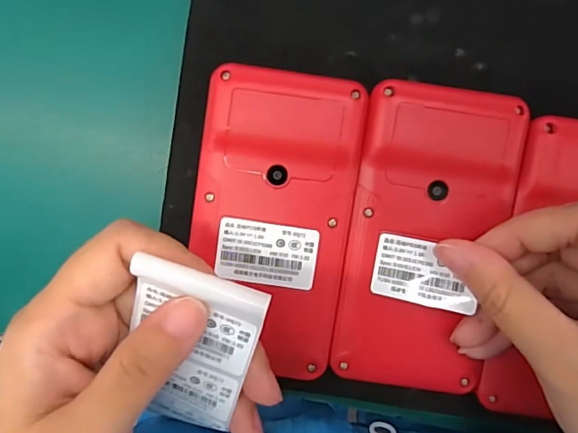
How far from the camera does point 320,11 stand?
0.197m

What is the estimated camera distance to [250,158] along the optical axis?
0.187 m

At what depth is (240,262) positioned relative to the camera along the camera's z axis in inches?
7.50

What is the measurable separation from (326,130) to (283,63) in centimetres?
3.8

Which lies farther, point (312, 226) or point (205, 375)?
point (312, 226)

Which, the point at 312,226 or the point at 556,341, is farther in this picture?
the point at 312,226

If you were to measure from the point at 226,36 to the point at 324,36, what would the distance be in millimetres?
40

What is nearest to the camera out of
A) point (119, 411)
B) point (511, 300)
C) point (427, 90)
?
point (119, 411)

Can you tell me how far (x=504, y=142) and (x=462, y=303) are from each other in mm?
64

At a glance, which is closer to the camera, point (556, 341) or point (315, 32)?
point (556, 341)

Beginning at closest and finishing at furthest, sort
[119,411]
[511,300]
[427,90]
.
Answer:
[119,411], [511,300], [427,90]

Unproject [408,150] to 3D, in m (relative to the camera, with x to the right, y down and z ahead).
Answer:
(0.046, -0.025, 0.186)

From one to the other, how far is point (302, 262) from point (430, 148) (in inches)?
2.62

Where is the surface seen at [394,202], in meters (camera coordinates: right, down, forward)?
(0.042, -0.006, 0.191)

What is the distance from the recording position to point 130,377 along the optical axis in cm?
13.7

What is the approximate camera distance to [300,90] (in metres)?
0.183

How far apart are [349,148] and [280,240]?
1.77 inches

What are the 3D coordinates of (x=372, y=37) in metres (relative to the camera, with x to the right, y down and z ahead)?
(0.034, -0.074, 0.199)

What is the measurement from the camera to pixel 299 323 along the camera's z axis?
0.635ft

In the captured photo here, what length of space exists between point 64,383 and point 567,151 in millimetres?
195

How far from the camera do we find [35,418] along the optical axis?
0.450 feet

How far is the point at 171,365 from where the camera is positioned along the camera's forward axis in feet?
0.471

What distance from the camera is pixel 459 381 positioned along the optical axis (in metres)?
0.200
